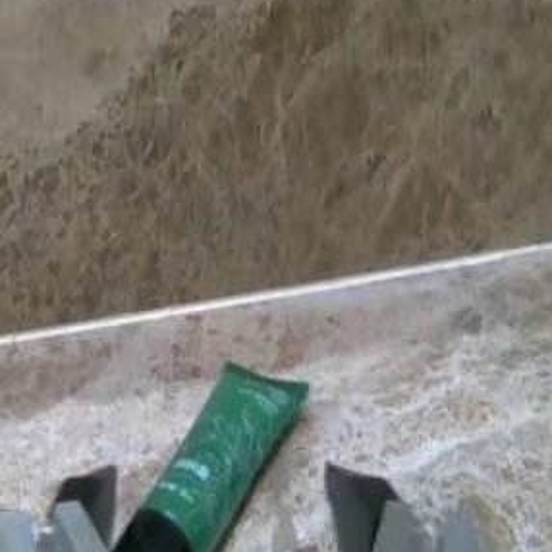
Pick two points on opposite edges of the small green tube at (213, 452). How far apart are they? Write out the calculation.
Physical size ≈ 2.7 cm
Edges: (185, 436), (255, 477)
Size in pixels = √((255 − 185)² + (477 − 436)²) = 81 px
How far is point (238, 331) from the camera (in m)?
0.30
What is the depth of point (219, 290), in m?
0.31
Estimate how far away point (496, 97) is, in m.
0.30
